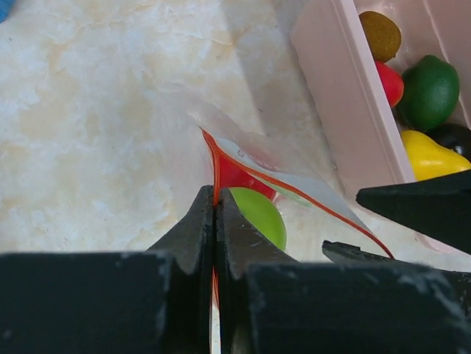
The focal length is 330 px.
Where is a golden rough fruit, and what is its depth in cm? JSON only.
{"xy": [382, 34], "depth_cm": 39.3}
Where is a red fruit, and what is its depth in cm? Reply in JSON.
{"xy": [391, 80], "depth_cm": 37.8}
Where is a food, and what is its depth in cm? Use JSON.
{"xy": [433, 161], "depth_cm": 36.8}
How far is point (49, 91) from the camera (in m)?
0.361
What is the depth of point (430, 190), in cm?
16.1
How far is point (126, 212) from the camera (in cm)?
37.0
